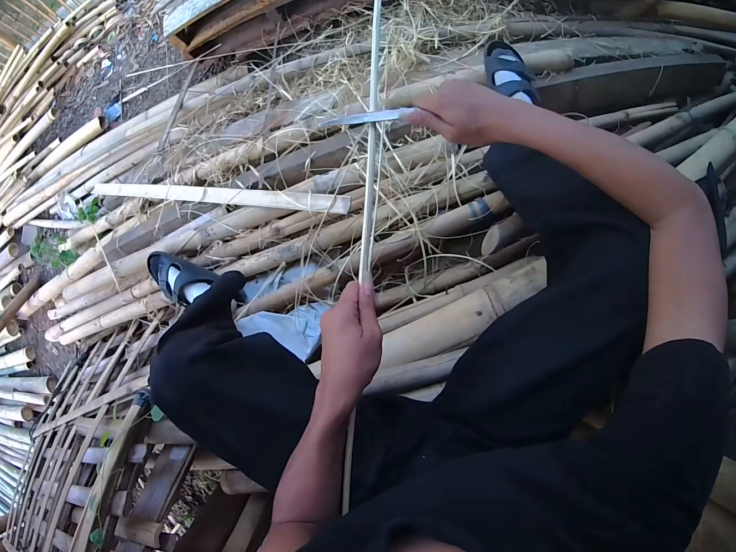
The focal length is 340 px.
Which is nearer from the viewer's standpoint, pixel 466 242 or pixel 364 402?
pixel 364 402

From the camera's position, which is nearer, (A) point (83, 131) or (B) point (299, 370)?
(B) point (299, 370)

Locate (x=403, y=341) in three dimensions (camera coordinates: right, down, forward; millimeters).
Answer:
(60, 111, 570)

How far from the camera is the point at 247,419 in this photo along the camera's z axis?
1.306 feet

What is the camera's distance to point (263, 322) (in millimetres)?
736

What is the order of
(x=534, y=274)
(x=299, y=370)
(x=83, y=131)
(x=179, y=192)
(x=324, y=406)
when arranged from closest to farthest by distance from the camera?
(x=324, y=406) → (x=299, y=370) → (x=534, y=274) → (x=179, y=192) → (x=83, y=131)

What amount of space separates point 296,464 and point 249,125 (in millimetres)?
822

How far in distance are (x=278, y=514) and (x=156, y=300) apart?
0.713m

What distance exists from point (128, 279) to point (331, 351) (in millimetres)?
849

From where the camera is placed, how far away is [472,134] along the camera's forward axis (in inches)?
13.98

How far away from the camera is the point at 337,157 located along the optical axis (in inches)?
27.55

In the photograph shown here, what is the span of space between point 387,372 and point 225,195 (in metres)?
0.554

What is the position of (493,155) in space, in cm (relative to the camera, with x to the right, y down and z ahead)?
(24.0, -22.1, 57.9)

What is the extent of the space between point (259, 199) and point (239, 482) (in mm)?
646

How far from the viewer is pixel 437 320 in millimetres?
563

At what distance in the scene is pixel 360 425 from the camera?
483 millimetres

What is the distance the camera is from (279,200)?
0.697 meters

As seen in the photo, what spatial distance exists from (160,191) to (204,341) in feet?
2.259

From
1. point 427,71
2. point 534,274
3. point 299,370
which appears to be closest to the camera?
point 299,370

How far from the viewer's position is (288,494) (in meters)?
0.341

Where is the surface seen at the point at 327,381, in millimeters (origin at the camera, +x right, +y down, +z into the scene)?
(-41, 112, 345)

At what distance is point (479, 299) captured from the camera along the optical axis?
0.541 meters

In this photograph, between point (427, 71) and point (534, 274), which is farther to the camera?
point (427, 71)
